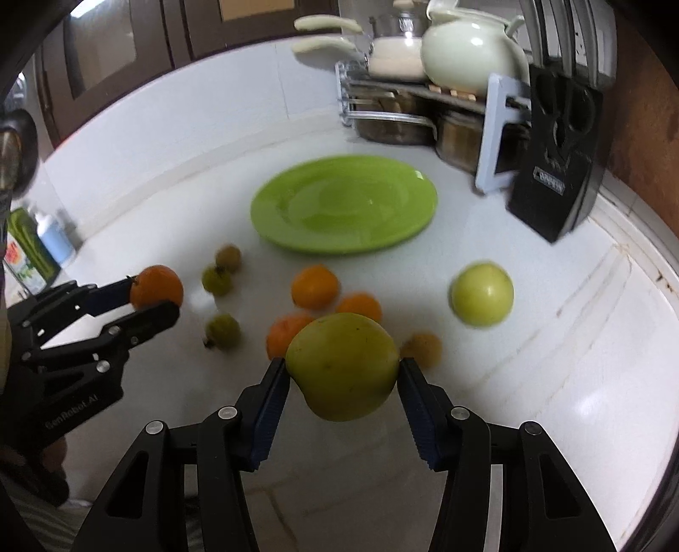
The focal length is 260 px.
### What's the camera's distance to the large yellow-green fruit near [343, 372]? I need it in inches. No need to be exact.
4

### How much farther away does the surface at [285, 130] sit than the pale green apple near [482, 294]? I need it in inches. No need to be exact.
13

### Estimate the true distance between the large yellow-green fruit near [343, 372] and the pale green apple near [482, 294]. I need it in inches. No need to be exact.
5

### Does the camera see the surface at [265, 436] from a shorter distance than the surface at [284, 308]?
Yes

